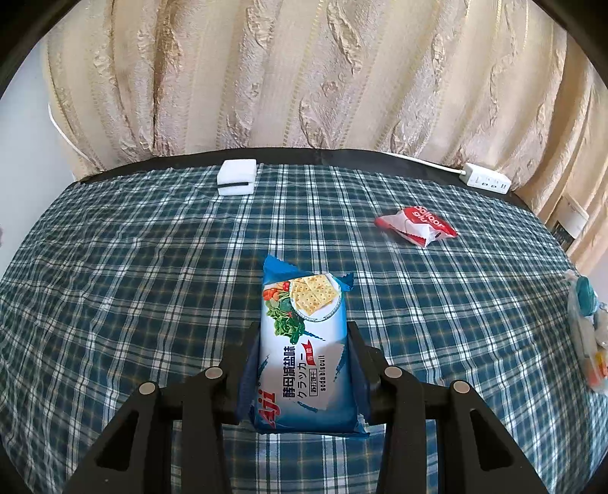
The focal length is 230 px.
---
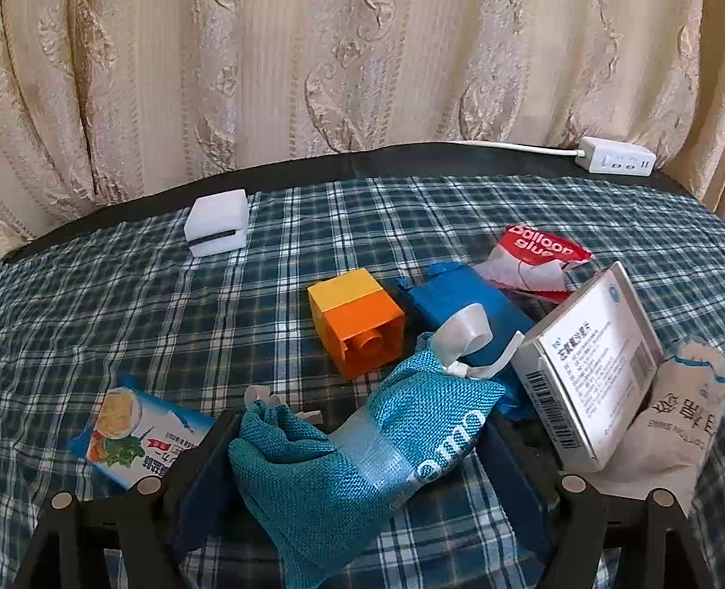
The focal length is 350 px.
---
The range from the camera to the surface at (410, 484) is 8.9 cm.
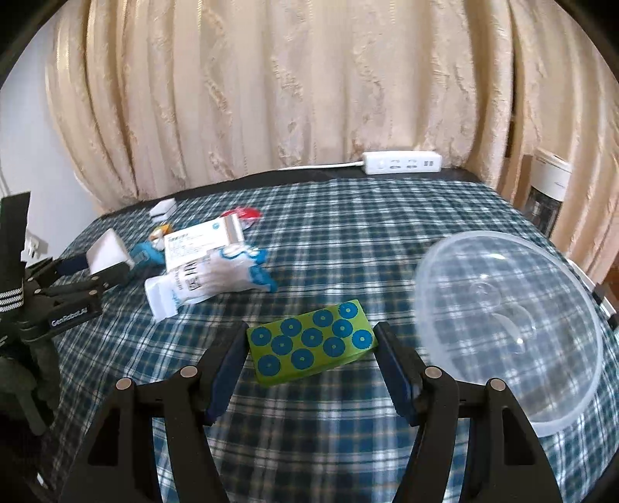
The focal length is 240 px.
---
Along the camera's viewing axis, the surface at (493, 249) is 21.8 cm out.
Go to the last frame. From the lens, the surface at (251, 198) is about 44.1 cm away.
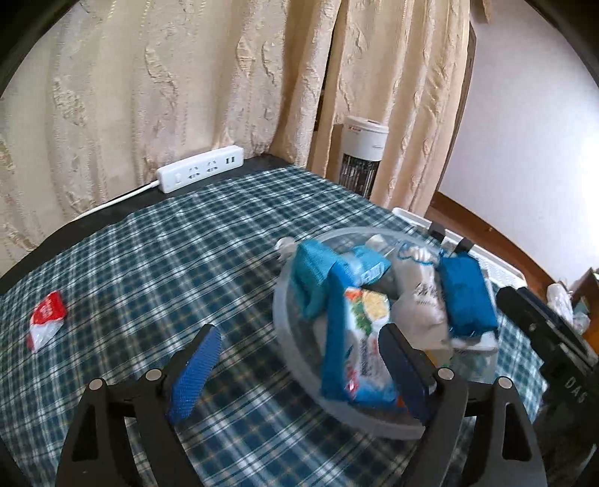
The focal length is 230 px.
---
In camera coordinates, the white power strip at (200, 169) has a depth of 38.5 cm.
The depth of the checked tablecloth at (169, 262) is 23.7 cm.
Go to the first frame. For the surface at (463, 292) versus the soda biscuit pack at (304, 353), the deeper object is the surface at (463, 292).
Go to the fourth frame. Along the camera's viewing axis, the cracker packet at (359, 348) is 12.8 cm out.
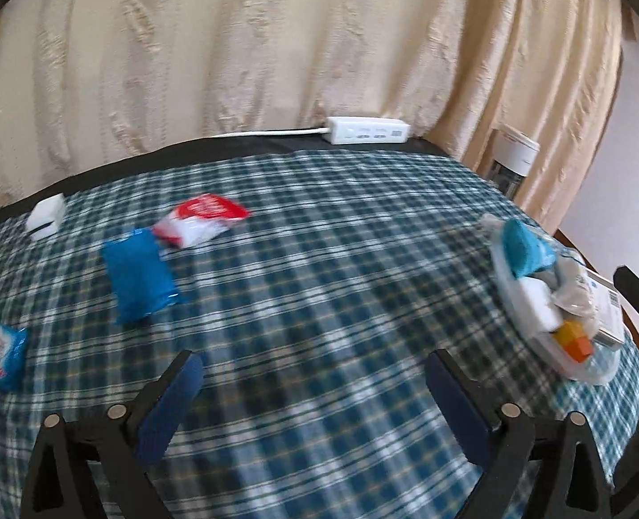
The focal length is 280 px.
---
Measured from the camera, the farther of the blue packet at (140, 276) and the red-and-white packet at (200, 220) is the red-and-white packet.
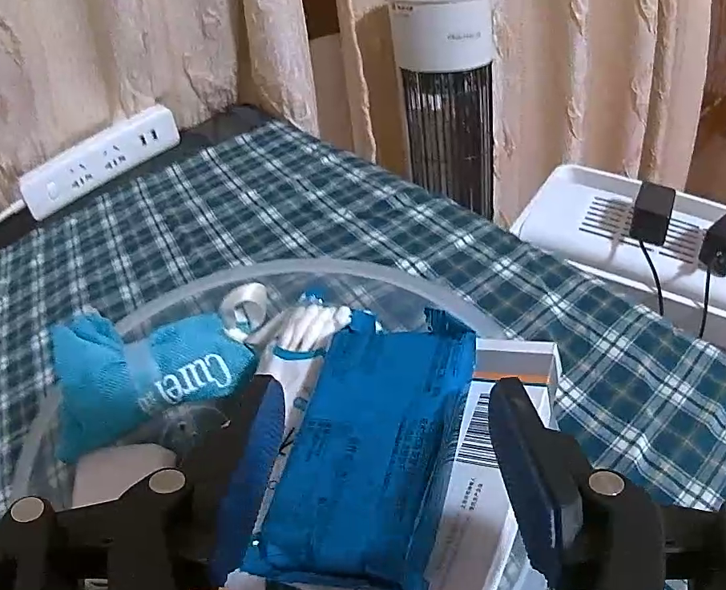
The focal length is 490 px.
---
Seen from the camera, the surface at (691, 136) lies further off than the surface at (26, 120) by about 57.8 cm.
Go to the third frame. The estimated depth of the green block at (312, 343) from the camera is 10.8 cm.
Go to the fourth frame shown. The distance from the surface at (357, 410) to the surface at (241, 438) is 8.3 cm.
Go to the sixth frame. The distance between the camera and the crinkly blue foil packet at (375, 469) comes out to 12.6 cm.
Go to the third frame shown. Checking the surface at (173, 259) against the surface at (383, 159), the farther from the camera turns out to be the surface at (383, 159).
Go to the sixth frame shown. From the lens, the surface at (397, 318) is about 24.2 cm away.
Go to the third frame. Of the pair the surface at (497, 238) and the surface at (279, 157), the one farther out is the surface at (279, 157).
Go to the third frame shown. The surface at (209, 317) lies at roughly 22.0 cm from the camera.
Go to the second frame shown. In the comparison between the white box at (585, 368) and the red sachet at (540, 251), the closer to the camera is the white box.
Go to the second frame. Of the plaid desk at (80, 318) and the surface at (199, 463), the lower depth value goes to the surface at (199, 463).
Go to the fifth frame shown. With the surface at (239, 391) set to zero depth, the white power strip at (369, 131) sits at 31.8 cm.
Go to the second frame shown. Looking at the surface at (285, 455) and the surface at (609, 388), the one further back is the surface at (609, 388).
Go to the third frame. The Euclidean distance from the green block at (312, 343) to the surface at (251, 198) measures 38.7 cm.
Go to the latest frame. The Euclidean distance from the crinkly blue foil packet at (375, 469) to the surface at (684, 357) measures 17.1 cm.
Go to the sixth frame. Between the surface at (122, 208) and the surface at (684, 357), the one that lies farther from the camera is the surface at (122, 208).
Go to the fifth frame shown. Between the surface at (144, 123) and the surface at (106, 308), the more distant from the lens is the surface at (144, 123).
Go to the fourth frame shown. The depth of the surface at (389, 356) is 9.3 cm.
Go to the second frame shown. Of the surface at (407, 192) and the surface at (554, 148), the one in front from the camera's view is the surface at (407, 192).
